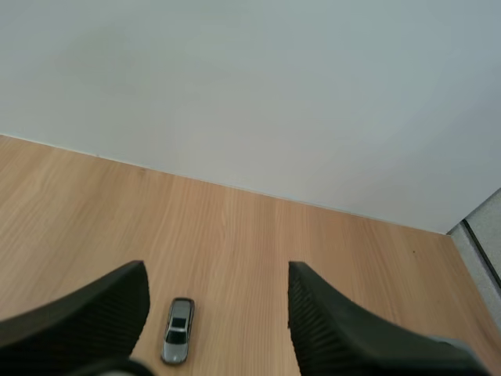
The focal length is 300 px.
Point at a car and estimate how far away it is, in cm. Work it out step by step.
Location: (182, 312)
Opposite edges: (165, 329), (189, 332)
Size in pixels = √((189 − 165)² + (332 − 329)²) = 24 px
Physical size ≈ 2.4 cm
Distance = focal length × physical size / size in pixels = 300 × 2.4 / 24 = 30.0 cm
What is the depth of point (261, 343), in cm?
33.7
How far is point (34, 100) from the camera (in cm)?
40.2
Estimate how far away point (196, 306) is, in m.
0.347
